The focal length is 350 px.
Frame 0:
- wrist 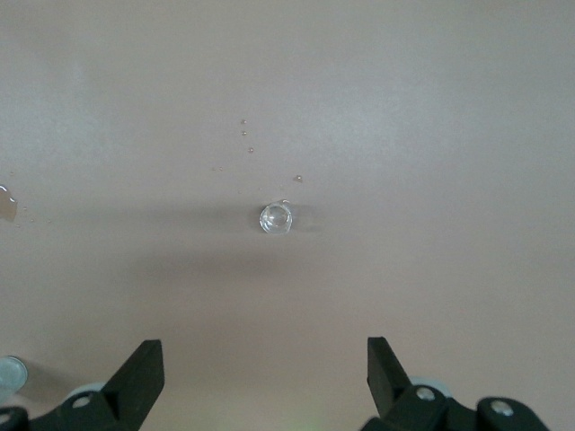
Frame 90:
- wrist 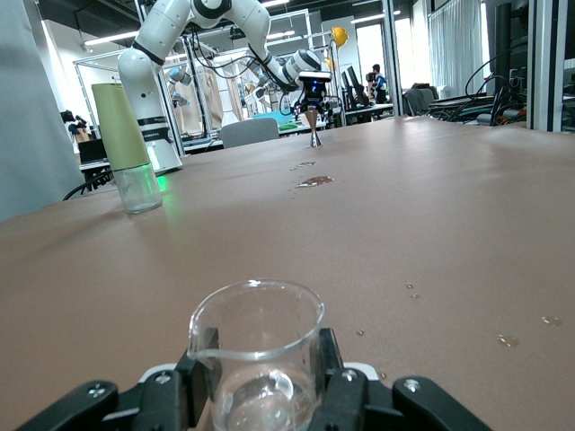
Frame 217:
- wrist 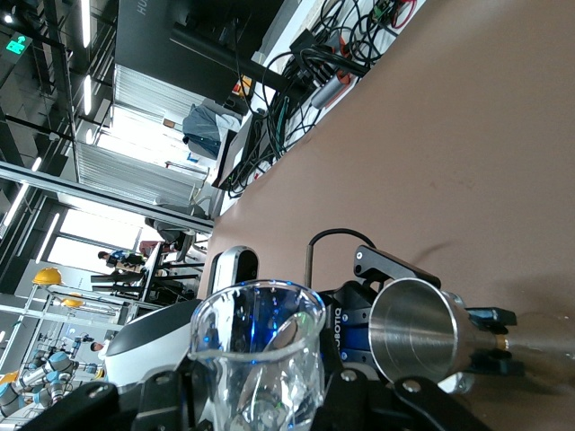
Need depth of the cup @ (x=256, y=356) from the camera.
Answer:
Maybe 12.6 cm.
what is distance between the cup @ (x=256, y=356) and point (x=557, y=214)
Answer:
Around 24.4 cm.
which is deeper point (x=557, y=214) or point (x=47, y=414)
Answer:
The farther one is point (x=557, y=214).
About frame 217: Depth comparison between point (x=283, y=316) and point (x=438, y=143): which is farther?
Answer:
Point (x=438, y=143) sits farther back.
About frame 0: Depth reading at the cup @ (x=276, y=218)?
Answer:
About 61.9 cm.
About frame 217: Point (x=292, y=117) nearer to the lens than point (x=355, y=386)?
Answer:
Nope.
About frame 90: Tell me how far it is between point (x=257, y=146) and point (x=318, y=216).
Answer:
About 121.4 cm, straight-line.
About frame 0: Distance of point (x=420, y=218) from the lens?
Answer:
61.3 cm, roughly.
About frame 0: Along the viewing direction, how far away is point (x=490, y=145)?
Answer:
That's 58.9 cm.
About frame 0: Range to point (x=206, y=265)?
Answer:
The depth is 63.6 cm.
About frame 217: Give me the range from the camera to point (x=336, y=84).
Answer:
It's about 65.4 cm away.
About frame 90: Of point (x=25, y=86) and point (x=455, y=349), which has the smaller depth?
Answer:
Point (x=455, y=349), by the look of it.
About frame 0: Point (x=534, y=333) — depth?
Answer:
Somewhere near 64.2 cm.
